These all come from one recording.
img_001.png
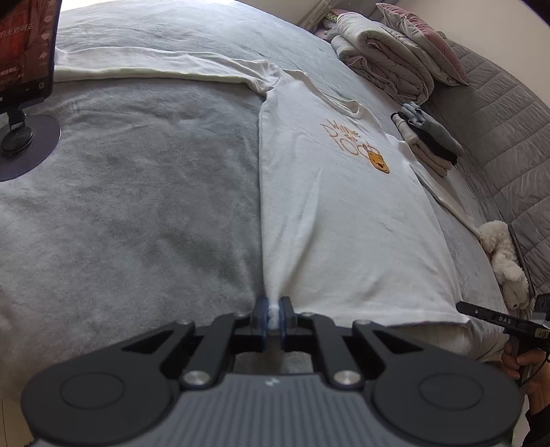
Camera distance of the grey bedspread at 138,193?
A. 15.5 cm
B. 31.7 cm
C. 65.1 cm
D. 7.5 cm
A
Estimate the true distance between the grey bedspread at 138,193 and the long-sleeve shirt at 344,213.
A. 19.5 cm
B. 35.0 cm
A
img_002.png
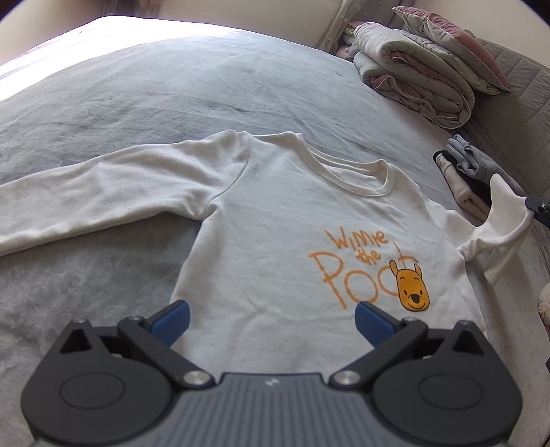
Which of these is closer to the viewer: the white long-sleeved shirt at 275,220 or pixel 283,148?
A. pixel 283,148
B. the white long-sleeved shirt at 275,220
B
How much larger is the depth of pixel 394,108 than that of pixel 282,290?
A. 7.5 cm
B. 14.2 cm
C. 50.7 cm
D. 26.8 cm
C
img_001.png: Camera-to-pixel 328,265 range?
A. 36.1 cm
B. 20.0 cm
B
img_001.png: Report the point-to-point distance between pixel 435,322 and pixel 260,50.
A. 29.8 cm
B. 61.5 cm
B
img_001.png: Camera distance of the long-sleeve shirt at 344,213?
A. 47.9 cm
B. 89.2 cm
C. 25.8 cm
C
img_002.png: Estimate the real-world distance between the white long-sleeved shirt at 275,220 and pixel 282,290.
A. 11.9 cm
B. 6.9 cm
B
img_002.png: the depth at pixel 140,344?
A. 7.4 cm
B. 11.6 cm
A
